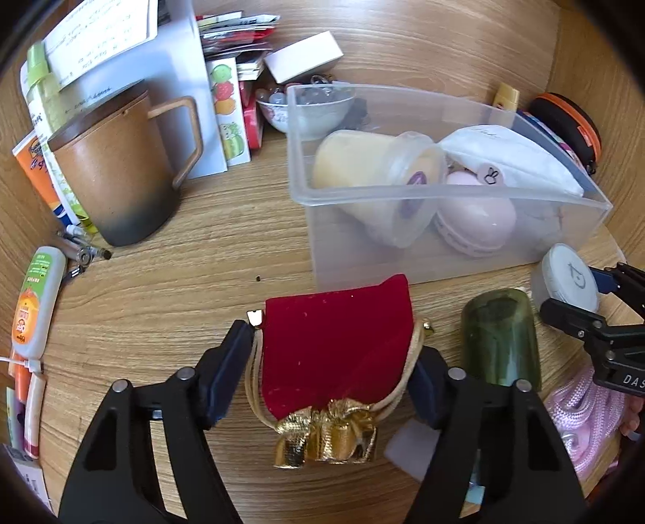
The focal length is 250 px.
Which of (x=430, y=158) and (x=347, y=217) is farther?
(x=430, y=158)

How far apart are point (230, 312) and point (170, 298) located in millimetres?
44

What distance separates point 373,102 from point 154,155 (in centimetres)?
18.5

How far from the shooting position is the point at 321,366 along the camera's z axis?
9.5 centimetres

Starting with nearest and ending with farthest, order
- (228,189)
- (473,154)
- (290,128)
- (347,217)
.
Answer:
(347,217) → (290,128) → (473,154) → (228,189)

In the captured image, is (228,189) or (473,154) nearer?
(473,154)

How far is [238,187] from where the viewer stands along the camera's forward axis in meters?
0.199

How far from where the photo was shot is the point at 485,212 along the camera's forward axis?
91 millimetres

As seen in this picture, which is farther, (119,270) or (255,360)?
(119,270)

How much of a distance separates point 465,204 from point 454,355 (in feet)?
0.262

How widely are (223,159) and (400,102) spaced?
0.172 metres

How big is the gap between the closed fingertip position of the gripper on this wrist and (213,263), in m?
0.080

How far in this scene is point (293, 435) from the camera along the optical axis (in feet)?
0.232

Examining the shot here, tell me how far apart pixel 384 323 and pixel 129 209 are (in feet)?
0.592

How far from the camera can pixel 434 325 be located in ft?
0.410

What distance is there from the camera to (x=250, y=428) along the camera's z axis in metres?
0.093

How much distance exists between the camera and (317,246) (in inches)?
3.94

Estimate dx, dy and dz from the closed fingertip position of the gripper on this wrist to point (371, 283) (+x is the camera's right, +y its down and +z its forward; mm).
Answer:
(27, -22, 5)

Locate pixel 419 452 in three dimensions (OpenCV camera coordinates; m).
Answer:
(0.041, 0.080, 0.075)

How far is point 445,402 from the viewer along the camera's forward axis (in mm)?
64

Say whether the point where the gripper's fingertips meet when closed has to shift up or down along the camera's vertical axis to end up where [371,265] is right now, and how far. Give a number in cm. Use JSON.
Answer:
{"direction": "up", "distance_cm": 3.2}

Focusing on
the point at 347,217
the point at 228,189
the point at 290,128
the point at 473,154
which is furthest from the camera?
the point at 228,189

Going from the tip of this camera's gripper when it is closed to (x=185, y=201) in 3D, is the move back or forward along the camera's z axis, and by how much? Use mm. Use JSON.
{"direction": "forward", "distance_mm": 60}

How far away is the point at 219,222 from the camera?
0.569ft

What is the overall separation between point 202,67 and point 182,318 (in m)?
0.183

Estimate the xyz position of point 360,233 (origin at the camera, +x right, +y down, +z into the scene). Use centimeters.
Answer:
(1.5, -1.1, 9.6)

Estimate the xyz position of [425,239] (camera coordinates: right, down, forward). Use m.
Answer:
(0.046, -0.010, 0.104)
